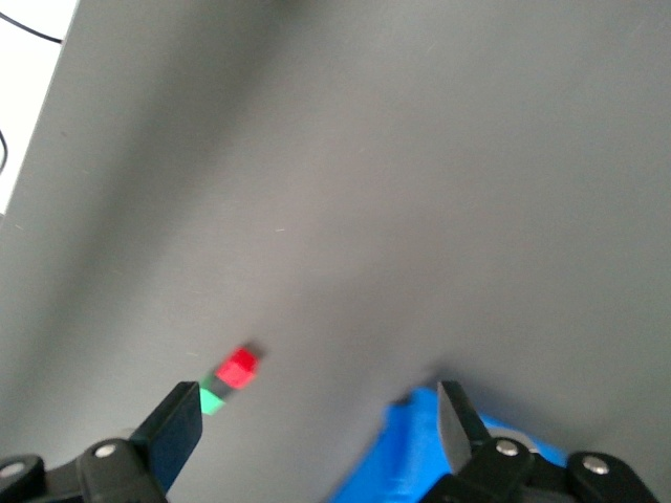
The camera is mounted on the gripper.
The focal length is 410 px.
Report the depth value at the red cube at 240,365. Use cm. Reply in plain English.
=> Relative to the camera, the red cube at 240,365 sits at a depth of 55.5 cm.
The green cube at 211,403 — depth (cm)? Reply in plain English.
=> The range from the camera to the green cube at 211,403 is 59.5 cm.
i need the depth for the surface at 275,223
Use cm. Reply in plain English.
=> Seen from the camera, the surface at 275,223 lies at a depth of 50.4 cm.
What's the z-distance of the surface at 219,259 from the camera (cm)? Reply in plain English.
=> From the viewpoint of this photo, the surface at 219,259 is 52.2 cm away.
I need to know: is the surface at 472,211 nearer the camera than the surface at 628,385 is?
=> yes
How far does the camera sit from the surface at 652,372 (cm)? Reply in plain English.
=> In this image, the depth of the surface at 652,372 is roughly 58.2 cm.
